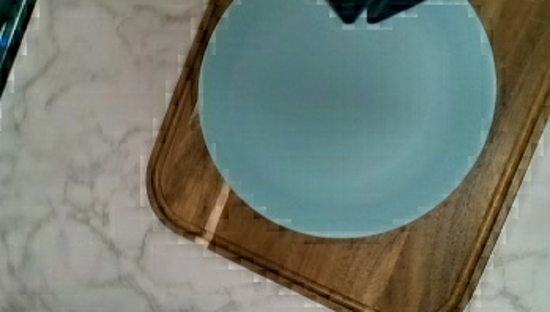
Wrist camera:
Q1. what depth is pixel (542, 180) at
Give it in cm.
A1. 41.7 cm

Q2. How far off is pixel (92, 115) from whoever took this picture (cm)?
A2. 51.2 cm

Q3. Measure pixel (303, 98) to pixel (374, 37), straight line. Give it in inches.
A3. 3.3 in

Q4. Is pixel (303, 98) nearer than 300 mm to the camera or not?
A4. No

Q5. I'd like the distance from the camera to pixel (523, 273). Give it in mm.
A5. 419 mm

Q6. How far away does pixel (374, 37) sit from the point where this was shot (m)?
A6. 0.432 m

